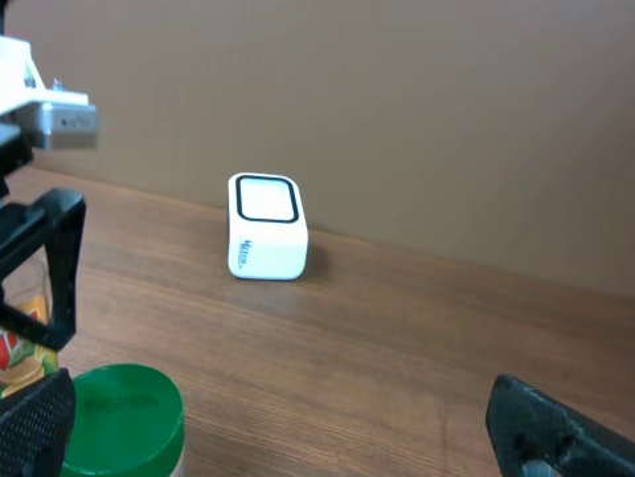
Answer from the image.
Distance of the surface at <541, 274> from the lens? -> About 61.9 centimetres from the camera.
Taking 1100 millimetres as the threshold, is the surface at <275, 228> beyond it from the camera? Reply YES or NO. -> NO
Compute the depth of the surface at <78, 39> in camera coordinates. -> The camera is 58.2 centimetres from the surface at <78, 39>.
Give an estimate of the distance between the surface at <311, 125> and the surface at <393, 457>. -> About 41.7 centimetres.
